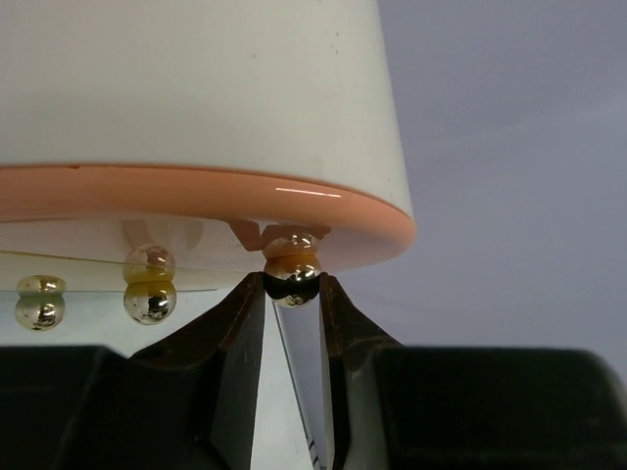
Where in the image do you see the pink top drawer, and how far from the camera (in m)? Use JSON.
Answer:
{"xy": [196, 190], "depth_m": 0.079}

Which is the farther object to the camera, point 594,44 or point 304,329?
point 304,329

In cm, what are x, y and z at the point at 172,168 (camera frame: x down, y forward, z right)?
(-1.4, 7.7, -2.7)

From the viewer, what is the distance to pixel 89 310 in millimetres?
291

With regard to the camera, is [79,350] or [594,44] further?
[594,44]

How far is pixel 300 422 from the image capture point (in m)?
0.565

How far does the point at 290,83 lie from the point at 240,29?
0.052 ft

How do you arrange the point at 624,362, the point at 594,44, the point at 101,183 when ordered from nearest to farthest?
the point at 101,183 < the point at 594,44 < the point at 624,362

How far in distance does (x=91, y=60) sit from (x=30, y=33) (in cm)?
1.2

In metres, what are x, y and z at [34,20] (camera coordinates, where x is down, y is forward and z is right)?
(-0.042, 0.074, -0.052)

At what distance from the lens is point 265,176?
0.084 metres

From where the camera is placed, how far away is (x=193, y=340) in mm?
82

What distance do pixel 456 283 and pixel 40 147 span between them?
1.739 ft

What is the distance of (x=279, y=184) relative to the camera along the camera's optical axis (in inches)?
3.38

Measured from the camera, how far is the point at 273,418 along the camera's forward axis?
0.504 m

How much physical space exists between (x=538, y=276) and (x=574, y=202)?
0.332ft

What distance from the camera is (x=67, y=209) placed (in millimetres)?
73

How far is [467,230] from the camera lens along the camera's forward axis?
1.660ft
